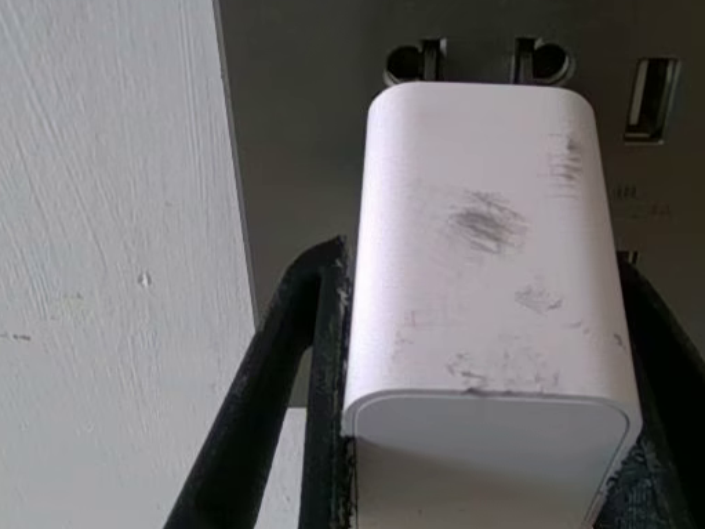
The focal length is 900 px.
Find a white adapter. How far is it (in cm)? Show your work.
Pixel: (489, 373)
Edges: (351, 336), (628, 348)
Span in pixels = sqrt((628 - 351)^2 + (348 - 336)^2) = 277 px
True span: about 2.9 cm
Depth = focal length * true span / span in pixels = 900 * 2.9 / 277 = 9.4 cm
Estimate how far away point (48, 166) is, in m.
0.156
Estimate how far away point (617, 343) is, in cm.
9.3
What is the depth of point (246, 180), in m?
0.143
